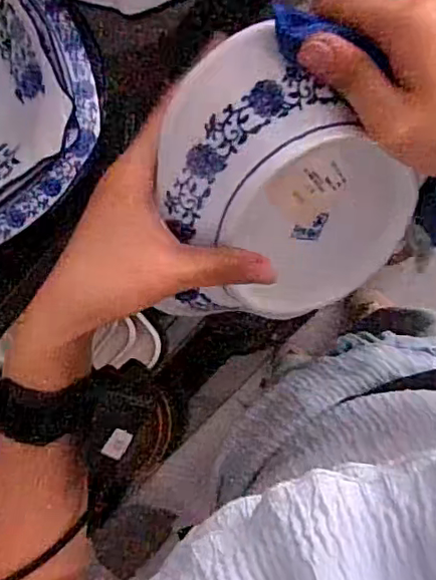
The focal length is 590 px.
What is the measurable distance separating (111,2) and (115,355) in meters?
0.51

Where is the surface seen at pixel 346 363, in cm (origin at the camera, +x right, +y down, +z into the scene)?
(10.0, 5.8, 46.7)

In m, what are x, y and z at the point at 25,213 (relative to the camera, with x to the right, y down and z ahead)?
(-0.154, -0.061, 0.464)

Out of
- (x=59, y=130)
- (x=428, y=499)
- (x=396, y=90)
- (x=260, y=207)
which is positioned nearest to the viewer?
(x=428, y=499)

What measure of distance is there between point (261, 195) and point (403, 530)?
15.7cm

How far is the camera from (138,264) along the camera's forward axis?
290 mm

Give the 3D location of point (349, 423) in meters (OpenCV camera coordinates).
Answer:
(0.085, 0.087, 0.387)

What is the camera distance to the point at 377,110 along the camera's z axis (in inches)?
10.54

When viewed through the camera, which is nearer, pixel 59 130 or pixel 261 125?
pixel 261 125

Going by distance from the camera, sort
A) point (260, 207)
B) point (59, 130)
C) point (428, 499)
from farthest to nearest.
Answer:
1. point (59, 130)
2. point (260, 207)
3. point (428, 499)

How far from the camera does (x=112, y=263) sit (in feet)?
0.96

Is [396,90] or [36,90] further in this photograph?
[36,90]

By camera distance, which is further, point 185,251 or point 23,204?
point 23,204

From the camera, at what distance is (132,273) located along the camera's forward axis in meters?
0.29

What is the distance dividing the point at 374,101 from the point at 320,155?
34 millimetres

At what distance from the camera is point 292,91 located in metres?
0.27

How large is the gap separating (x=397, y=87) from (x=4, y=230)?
325 mm

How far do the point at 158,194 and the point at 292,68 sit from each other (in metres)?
0.08

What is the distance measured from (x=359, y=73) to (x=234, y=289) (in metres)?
0.12

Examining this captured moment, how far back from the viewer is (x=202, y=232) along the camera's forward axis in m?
0.29

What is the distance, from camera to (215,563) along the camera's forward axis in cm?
24.9

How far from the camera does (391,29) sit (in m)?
0.26

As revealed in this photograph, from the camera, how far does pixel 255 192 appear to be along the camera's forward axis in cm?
28.0
